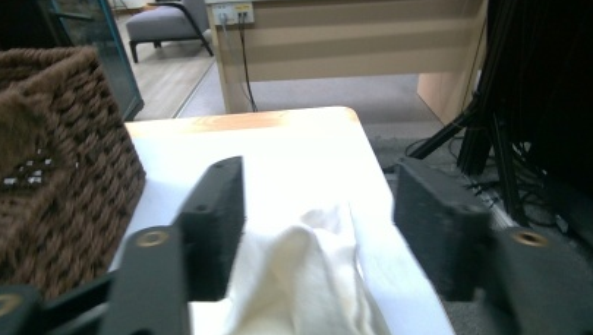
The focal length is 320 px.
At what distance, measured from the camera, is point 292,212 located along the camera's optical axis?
25.3 cm

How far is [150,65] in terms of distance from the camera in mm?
3092

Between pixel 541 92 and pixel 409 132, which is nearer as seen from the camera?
pixel 541 92

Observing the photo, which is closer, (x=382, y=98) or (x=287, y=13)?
(x=287, y=13)

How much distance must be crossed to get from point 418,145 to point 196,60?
92.09 inches

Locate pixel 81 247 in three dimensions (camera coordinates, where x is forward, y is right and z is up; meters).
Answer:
(0.193, -0.131, -0.049)

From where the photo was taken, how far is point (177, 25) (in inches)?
120.95

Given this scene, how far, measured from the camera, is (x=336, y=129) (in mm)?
363

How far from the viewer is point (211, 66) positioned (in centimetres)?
286.3

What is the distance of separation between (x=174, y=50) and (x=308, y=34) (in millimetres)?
2600

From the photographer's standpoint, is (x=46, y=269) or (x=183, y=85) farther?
(x=183, y=85)

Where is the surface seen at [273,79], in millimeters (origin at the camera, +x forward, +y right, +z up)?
(1507, -110, 417)

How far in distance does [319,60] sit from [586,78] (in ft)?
3.089

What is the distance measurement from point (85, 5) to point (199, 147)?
5.356 feet

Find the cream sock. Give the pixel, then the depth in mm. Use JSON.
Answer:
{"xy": [308, 281], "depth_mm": 135}

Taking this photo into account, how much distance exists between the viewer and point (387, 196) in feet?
0.855

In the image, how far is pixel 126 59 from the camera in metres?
1.909

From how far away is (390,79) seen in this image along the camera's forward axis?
2.289m

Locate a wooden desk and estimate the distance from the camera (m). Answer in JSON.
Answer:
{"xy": [337, 40], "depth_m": 1.414}
